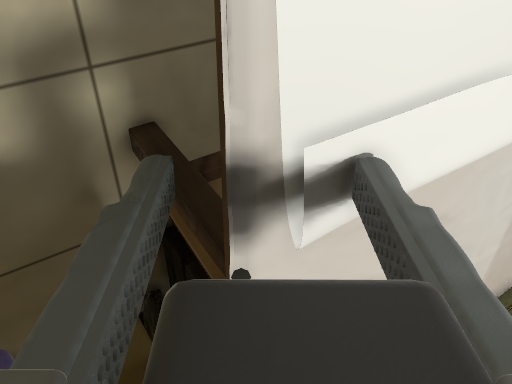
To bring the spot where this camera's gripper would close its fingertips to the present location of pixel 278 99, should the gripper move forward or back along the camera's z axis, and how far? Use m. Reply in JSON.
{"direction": "back", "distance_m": 0.023}

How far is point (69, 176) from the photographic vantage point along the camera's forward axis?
74.5cm

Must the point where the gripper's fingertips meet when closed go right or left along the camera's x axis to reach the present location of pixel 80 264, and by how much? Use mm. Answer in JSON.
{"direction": "left", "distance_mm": 44}

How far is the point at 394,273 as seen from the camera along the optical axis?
120mm

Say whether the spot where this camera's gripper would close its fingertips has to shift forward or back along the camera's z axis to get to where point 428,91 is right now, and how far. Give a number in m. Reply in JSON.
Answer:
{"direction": "forward", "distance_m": 0.020}

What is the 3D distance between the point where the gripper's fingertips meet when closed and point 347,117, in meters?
0.038

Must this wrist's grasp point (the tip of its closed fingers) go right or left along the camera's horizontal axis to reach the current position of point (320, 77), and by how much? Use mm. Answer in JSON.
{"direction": "right", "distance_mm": 18}

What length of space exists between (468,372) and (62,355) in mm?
68

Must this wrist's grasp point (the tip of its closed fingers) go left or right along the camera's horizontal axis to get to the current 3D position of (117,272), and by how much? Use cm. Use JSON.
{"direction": "left", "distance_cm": 3.5}

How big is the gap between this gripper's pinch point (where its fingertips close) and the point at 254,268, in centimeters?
4.6

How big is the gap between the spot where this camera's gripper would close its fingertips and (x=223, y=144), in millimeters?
21

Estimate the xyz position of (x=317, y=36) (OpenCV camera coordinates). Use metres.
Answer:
(0.019, -0.048, 0.138)

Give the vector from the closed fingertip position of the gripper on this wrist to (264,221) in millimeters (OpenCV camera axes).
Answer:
(0, 18, 11)

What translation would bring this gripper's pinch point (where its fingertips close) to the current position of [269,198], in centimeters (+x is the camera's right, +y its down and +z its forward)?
(0.2, 0.8, 0.4)

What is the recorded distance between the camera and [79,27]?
624 millimetres

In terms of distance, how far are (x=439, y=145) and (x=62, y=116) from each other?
623mm

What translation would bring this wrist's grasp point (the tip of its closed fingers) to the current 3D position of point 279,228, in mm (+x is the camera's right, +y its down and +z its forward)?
(7, 21, 18)

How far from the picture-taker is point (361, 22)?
0.145 meters

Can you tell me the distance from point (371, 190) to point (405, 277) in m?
0.040

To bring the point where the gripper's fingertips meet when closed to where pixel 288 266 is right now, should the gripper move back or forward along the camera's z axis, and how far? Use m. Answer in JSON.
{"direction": "forward", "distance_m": 0.040}
